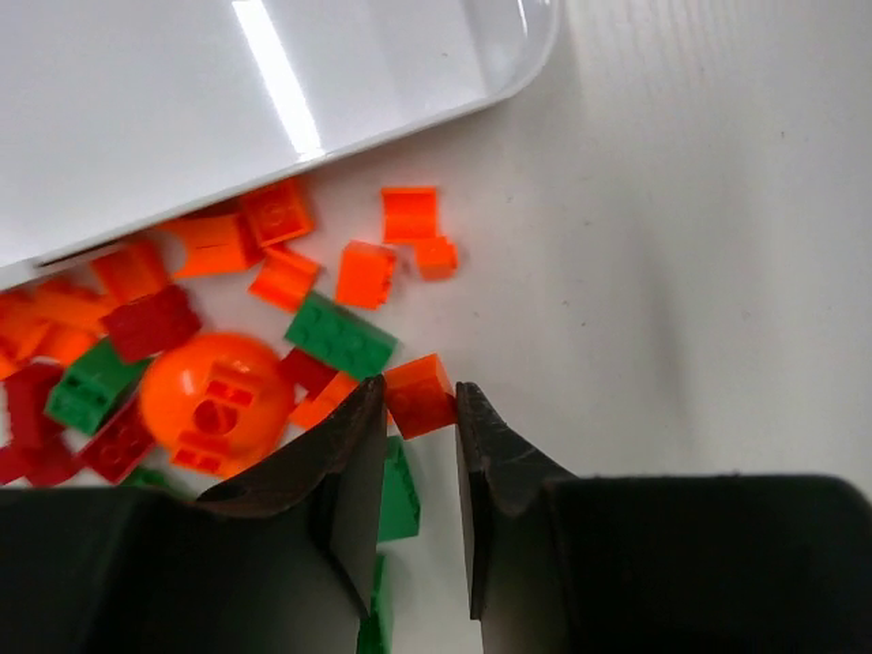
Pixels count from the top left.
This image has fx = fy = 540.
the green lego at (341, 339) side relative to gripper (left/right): left
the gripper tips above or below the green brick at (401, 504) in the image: above
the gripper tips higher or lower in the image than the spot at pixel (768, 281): lower
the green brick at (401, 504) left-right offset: left: 0.7 centimeters
